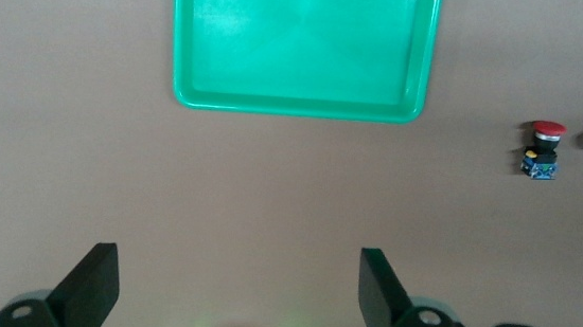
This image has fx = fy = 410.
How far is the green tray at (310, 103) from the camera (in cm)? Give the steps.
Physical size ≈ 33.8 cm
Edges: (173, 8), (437, 24)
Size in pixels = √((437 − 173)² + (24 − 8)²) = 264 px
Distance from the camera = focal length × physical size / size in pixels = 410 × 33.8 / 264 = 52.5 cm
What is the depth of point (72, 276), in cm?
12.5
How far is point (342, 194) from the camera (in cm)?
61.7
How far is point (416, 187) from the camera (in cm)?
61.1
